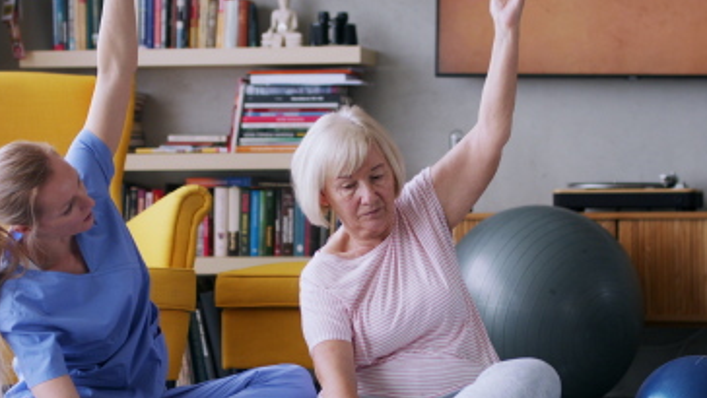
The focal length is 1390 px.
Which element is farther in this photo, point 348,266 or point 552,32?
point 552,32

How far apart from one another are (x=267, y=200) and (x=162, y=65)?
1.97 ft

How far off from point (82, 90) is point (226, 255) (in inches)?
33.8

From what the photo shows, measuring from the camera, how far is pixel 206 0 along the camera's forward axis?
4.94 metres

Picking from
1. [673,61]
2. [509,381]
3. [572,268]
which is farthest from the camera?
[673,61]

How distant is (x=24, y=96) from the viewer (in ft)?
14.1

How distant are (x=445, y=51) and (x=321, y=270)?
2.40 meters

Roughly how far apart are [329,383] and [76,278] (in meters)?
0.51

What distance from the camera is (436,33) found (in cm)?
488

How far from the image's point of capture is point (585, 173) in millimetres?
4816

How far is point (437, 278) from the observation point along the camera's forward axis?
8.31 ft

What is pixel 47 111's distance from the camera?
14.1 ft

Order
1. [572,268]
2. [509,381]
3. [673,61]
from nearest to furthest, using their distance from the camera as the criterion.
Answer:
[509,381], [572,268], [673,61]

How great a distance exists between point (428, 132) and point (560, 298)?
1.32 metres

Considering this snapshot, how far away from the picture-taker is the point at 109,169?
273cm

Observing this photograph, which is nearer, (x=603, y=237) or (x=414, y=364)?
(x=414, y=364)

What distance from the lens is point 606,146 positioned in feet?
15.8

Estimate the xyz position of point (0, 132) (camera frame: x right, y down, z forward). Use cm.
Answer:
(-107, -20, 422)

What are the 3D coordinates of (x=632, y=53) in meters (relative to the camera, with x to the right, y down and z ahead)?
(0.94, -0.49, 4.69)

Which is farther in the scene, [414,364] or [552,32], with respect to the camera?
[552,32]

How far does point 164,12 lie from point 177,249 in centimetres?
142

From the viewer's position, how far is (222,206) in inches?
192

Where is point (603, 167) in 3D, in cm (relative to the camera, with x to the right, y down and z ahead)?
(86, -11, 480)
